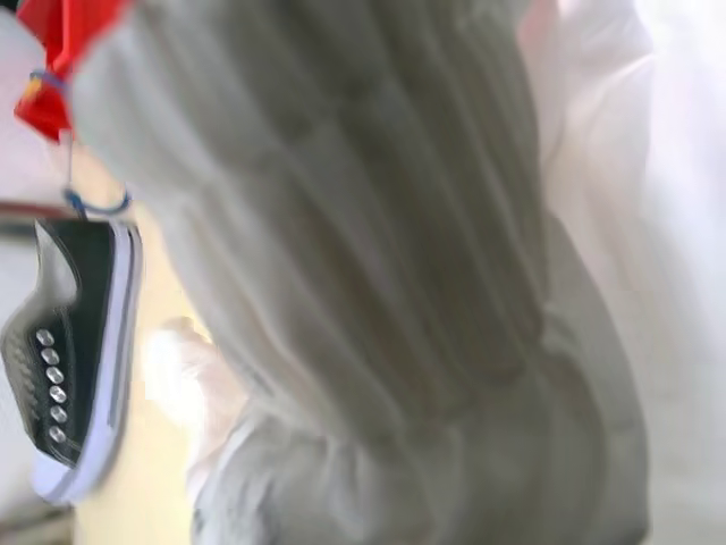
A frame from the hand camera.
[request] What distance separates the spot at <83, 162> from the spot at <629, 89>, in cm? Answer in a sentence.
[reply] I get 58.3 centimeters.
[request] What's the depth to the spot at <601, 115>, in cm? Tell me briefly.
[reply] Somewhere near 17.9 centimeters.
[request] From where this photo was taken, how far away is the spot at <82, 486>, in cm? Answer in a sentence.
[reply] I'd say 42.9 centimeters.
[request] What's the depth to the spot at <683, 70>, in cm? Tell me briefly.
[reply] Around 16.1 centimeters.
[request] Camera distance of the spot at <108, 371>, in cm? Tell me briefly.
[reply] 42.4 centimeters, roughly.
